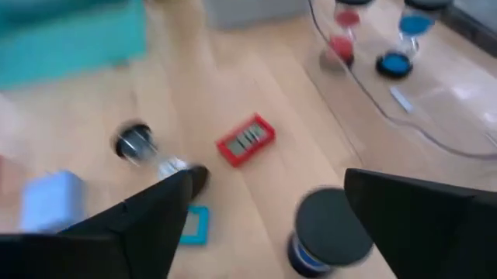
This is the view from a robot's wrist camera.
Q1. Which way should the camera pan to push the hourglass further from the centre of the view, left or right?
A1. left

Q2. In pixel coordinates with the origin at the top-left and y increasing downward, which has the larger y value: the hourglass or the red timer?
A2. the hourglass

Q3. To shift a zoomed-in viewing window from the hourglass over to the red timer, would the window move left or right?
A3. left

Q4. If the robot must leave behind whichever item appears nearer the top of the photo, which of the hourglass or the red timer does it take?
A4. the hourglass

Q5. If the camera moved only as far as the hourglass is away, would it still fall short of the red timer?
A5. yes

